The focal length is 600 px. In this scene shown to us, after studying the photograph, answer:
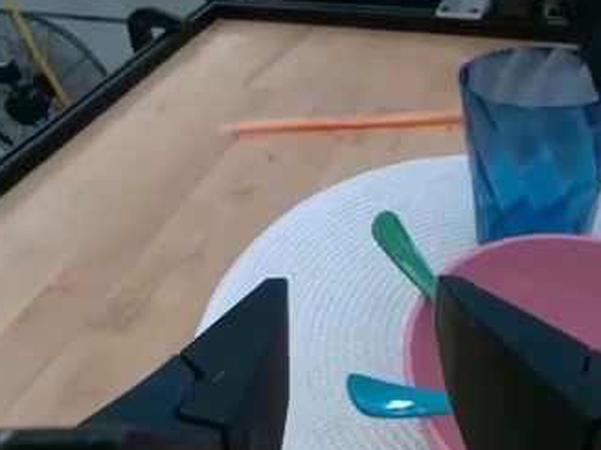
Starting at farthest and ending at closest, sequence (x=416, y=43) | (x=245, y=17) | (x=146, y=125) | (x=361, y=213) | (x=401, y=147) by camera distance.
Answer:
(x=245, y=17)
(x=416, y=43)
(x=146, y=125)
(x=401, y=147)
(x=361, y=213)

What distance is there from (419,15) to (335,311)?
43.5 centimetres

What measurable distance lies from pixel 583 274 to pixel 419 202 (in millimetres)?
156

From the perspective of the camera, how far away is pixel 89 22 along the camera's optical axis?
3214 millimetres

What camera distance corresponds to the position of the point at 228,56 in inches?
26.42

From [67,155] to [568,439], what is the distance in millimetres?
542

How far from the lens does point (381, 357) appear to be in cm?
33.8

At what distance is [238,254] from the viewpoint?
417 mm

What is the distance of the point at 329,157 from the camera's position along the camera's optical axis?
498 mm

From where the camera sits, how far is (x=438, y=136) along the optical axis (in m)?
0.505

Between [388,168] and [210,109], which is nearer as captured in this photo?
[388,168]

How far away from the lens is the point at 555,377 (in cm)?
6.9

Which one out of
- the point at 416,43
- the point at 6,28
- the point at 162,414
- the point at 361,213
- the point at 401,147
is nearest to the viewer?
the point at 162,414

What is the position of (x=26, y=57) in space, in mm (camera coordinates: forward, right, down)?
(1725, -807, -493)

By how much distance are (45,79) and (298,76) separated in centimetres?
143.0

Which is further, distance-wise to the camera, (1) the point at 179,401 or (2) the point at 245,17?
(2) the point at 245,17

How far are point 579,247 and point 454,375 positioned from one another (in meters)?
0.225

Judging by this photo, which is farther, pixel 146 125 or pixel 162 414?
pixel 146 125

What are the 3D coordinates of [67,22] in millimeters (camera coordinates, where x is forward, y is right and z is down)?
(3235, -1293, -1120)

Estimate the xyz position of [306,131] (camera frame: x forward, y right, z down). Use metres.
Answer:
(0.533, 0.005, -0.085)

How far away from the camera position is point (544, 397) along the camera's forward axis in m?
0.069

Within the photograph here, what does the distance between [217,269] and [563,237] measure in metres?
0.219

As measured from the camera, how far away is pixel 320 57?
644 mm
